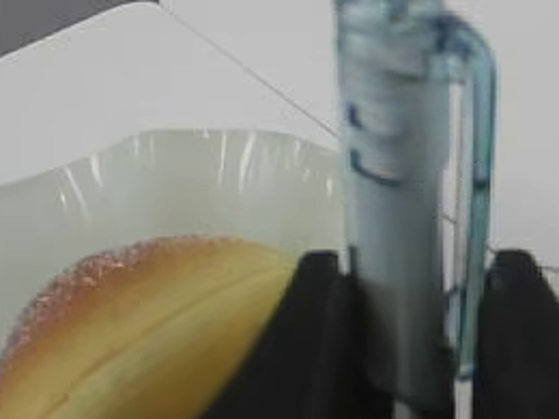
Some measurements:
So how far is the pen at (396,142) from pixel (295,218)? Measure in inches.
12.1 in.
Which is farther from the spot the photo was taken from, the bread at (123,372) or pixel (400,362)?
The bread at (123,372).
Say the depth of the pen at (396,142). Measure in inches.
4.0 in.
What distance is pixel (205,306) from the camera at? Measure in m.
0.358 m.
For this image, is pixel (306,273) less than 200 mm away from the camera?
Yes.
